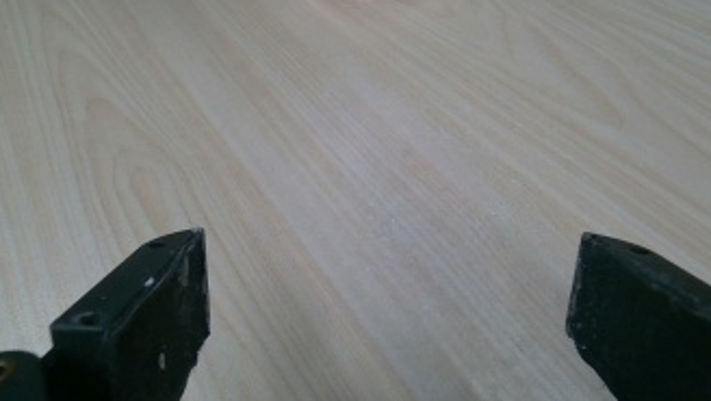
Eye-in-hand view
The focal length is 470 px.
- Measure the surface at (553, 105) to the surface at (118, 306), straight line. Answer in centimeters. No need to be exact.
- approximately 18 cm
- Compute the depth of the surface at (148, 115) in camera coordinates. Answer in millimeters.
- approximately 197 mm
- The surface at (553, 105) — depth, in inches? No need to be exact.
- approximately 8 in
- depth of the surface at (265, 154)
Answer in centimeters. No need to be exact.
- approximately 18 cm
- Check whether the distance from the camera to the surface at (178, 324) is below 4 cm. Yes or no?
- no
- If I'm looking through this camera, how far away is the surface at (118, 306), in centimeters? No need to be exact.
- approximately 6 cm
